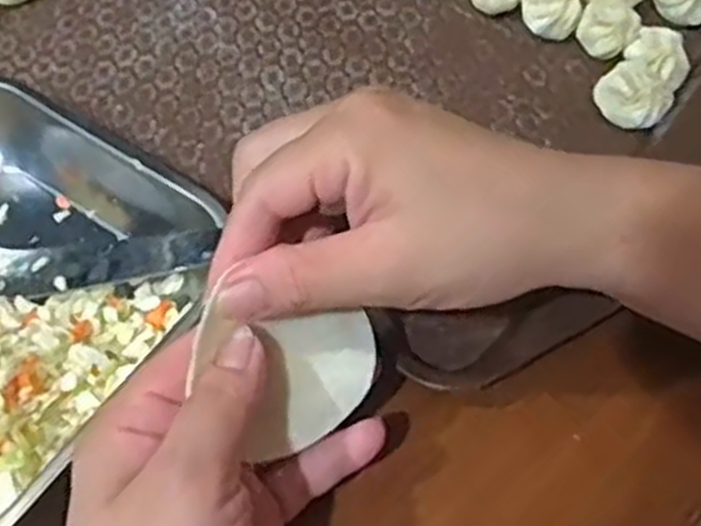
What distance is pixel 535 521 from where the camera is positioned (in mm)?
322

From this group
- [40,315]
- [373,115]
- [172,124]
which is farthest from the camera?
[172,124]

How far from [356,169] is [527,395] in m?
0.138

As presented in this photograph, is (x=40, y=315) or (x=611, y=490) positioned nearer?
(x=611, y=490)

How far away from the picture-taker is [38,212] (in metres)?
0.406

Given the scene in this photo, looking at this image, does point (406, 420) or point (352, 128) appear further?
point (406, 420)

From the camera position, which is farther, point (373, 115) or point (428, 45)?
point (428, 45)

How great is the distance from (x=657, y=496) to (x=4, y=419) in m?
0.239

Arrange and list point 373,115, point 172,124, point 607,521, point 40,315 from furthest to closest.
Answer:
point 172,124 → point 40,315 → point 607,521 → point 373,115

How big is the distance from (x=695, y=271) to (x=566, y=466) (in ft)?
0.314

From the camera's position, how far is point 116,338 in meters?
0.357

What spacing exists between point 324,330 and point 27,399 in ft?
0.384

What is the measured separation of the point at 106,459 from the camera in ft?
0.848

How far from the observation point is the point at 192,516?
9.52 inches

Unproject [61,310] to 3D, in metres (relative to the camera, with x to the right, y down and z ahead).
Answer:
(-0.120, 0.019, 0.362)

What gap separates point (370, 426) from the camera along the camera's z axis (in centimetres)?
30.6

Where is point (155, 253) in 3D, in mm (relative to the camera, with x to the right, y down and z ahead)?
(-82, -4, 367)

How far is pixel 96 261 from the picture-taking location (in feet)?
1.190

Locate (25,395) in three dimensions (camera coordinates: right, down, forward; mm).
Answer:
(-121, 49, 329)

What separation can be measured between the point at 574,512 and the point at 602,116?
18.6 cm

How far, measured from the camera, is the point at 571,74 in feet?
1.408

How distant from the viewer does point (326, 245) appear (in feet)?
0.867

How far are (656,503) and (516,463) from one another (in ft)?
0.169
